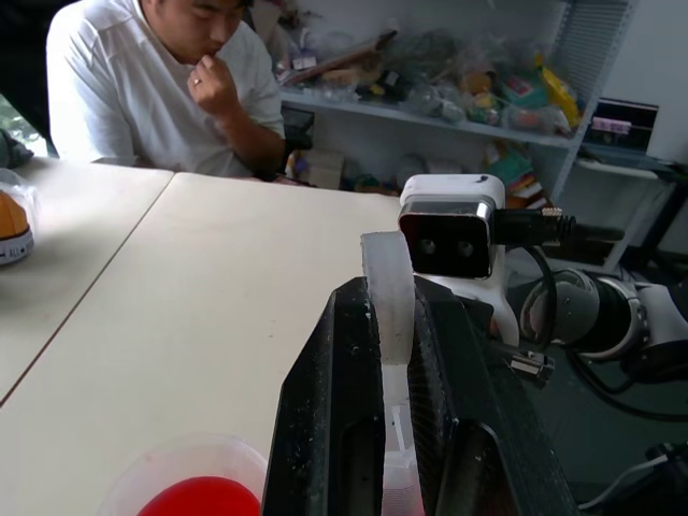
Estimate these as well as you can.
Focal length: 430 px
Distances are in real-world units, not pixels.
<question>For the log: distance between the point at (252, 71) and the point at (241, 158)?</question>
<answer>7.5 inches.</answer>
<question>What depth does the camera see the point at (234, 291) at?</question>
<answer>17.5 inches.</answer>
<question>Give the depth of the point at (507, 98) relative to the camera.</question>
<answer>59.0 inches.</answer>
<question>For the log: distance between the point at (507, 98) and the point at (90, 228)?</question>
<answer>56.8 inches.</answer>
<question>Given the point at (90, 228) and the point at (252, 71), return the one closer to the camera.</question>
<answer>The point at (90, 228).</answer>
<question>Okay, the point at (60, 139) versus the point at (241, 158): which one's closer to the camera?</question>
<answer>The point at (60, 139).</answer>
<question>Quick one: depth of the point at (234, 473)?</question>
<answer>8.5 inches.</answer>
<question>I want to know how far the point at (234, 473) is from the point at (234, 291).</question>
<answer>9.8 inches.</answer>
